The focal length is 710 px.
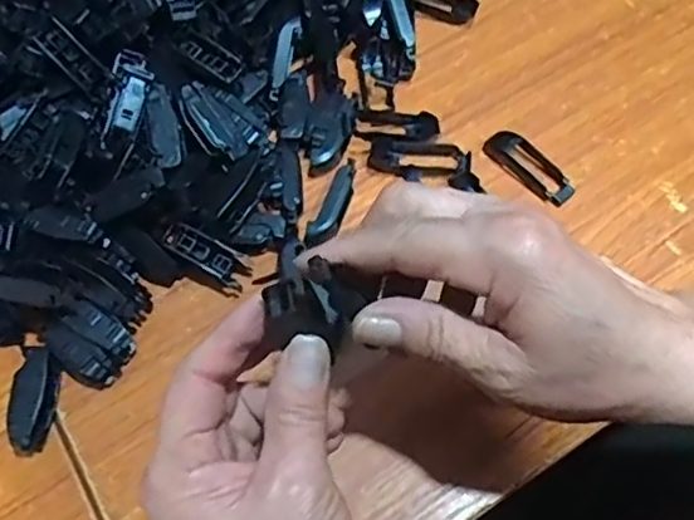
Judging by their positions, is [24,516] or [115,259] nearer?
[24,516]

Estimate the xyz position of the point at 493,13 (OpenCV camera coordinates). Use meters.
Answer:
(0.094, -0.159, 0.459)

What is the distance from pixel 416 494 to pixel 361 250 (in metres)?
0.135

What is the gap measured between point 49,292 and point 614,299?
0.258m

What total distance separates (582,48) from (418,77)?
4.10 inches

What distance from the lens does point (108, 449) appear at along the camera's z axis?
1.138 ft

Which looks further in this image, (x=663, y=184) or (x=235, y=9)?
(x=235, y=9)

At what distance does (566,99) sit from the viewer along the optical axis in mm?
424

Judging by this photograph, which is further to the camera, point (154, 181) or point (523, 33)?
point (523, 33)

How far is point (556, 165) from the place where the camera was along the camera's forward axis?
400mm

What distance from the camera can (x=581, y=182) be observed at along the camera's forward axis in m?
0.398

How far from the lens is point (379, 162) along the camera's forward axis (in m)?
0.407

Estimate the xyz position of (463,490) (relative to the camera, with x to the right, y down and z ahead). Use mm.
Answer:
(53, 106, 328)

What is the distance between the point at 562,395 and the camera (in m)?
0.243

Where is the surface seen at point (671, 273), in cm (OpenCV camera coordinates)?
(16.9, 0.7, 36.9)

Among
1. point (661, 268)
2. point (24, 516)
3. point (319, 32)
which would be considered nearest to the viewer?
point (24, 516)

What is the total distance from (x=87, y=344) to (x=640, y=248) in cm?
29.1

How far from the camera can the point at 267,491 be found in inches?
9.58

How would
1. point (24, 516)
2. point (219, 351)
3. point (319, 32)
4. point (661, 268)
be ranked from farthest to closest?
1. point (319, 32)
2. point (661, 268)
3. point (24, 516)
4. point (219, 351)

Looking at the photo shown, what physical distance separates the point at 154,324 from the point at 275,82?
15.5cm

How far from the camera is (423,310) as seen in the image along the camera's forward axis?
0.859ft

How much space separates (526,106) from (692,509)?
257 mm

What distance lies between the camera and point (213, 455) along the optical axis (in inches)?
10.19
